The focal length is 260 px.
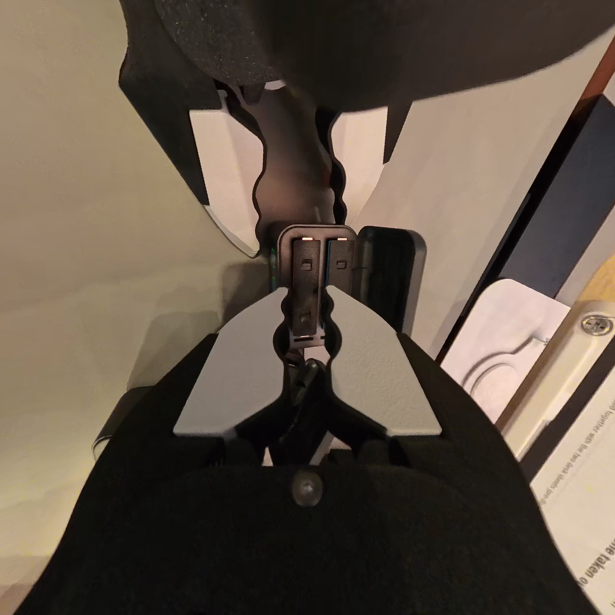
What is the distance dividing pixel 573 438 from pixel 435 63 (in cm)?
21.7

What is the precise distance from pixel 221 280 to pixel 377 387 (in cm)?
14.5

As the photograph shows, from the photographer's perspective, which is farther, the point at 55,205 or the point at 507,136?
the point at 507,136

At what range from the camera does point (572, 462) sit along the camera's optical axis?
15.2 centimetres

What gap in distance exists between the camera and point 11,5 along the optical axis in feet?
0.39

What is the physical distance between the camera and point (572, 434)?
0.15 m

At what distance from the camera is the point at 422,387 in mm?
75

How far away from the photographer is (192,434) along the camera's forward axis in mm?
63

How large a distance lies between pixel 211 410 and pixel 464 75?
7.9 cm

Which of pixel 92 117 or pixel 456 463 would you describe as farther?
pixel 92 117

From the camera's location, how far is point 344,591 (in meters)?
0.04

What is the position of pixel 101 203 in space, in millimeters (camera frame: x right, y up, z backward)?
(-122, 62, -152)

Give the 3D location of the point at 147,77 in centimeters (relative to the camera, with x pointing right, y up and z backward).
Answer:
(-4.9, 7.1, -8.0)

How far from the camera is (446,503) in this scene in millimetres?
47

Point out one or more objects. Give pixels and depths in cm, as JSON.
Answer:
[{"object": "orange-tipped battery", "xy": [304, 266], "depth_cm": 14.1}]

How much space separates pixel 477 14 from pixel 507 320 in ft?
1.05

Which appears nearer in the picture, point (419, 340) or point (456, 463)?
point (456, 463)

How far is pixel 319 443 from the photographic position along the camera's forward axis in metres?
0.15
